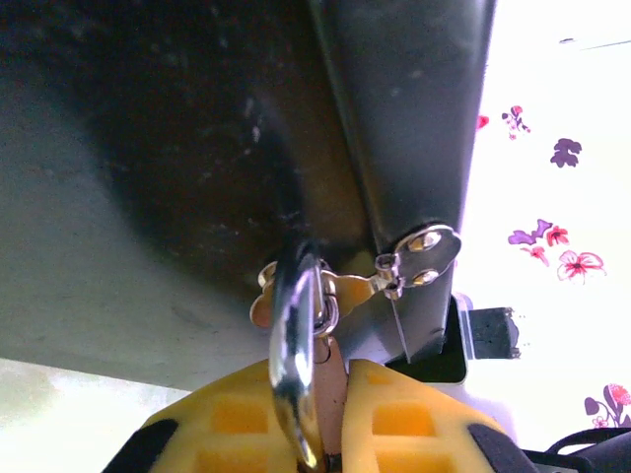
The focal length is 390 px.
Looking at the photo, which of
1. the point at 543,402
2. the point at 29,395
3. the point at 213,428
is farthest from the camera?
the point at 543,402

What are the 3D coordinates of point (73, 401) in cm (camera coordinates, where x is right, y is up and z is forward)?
(-8.8, -6.0, 13.9)

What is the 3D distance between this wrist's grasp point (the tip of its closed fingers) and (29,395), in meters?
0.100

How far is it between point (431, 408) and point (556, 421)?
0.635 meters

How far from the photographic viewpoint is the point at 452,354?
0.180 metres

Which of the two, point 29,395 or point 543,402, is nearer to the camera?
point 29,395

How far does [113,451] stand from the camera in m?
0.156

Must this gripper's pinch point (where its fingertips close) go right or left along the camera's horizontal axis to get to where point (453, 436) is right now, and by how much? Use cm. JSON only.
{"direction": "right", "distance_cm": 2.0}

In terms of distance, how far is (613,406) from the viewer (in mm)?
547

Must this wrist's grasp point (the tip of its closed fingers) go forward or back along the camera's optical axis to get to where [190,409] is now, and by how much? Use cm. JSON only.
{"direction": "back", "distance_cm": 2.8}

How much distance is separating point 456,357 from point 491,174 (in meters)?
0.583

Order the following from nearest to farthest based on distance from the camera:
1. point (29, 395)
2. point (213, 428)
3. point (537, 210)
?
point (213, 428) < point (29, 395) < point (537, 210)

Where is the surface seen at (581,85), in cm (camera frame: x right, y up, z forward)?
(47.2, 26.8, 68.1)

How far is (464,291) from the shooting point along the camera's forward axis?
64.0 centimetres

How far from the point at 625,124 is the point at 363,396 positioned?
31.55 inches

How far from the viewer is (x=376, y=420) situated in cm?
6.5

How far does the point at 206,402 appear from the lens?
7.0 centimetres

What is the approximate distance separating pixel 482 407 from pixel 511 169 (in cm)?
39.7

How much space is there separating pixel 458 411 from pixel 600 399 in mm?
653

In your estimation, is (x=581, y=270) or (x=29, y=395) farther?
(x=581, y=270)

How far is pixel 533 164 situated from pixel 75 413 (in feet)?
2.396

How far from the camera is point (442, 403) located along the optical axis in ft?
0.228

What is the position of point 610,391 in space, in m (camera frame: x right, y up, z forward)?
(0.425, -0.224, 0.552)

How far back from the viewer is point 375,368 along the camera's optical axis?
0.085m

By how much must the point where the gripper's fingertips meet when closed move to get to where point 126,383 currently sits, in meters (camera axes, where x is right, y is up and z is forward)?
(-0.082, -0.034, 0.070)

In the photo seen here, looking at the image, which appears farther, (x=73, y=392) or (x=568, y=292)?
(x=568, y=292)

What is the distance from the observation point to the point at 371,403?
0.228ft
